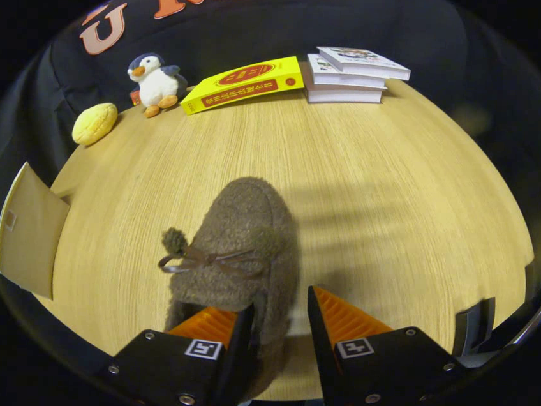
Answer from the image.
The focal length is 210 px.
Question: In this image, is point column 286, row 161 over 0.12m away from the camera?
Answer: Yes.

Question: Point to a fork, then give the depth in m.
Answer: This photo doesn't show any fork.

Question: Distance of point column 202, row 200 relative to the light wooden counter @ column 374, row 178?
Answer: I get 0.211m.

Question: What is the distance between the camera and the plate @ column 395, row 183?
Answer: I can't find the plate in this picture.

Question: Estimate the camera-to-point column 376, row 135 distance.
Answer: It's 0.276m away.

